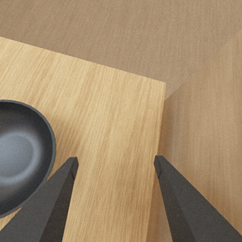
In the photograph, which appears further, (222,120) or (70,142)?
(70,142)

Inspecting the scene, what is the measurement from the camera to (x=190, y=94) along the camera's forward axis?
22.0 cm

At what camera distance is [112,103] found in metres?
0.218

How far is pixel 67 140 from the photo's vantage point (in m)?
0.190

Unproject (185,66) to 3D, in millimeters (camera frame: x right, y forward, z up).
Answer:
(593, 1260, 505)

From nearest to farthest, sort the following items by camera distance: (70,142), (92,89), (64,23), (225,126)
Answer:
(225,126), (70,142), (92,89), (64,23)

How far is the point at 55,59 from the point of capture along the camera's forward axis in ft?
0.737

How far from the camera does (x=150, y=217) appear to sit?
246 mm

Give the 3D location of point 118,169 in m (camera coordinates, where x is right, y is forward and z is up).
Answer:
(-0.004, 0.190, -0.069)

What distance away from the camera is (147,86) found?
0.777ft

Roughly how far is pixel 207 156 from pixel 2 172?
24.6 cm

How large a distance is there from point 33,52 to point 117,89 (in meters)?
0.154

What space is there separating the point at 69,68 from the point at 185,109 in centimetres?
20.4

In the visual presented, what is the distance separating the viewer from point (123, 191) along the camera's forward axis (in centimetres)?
18.3

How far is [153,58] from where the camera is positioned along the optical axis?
1232 mm

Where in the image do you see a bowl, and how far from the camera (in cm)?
[0, 158], 16.7 cm

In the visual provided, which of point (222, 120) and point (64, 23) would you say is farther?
point (64, 23)

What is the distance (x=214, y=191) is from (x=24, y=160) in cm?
22.1
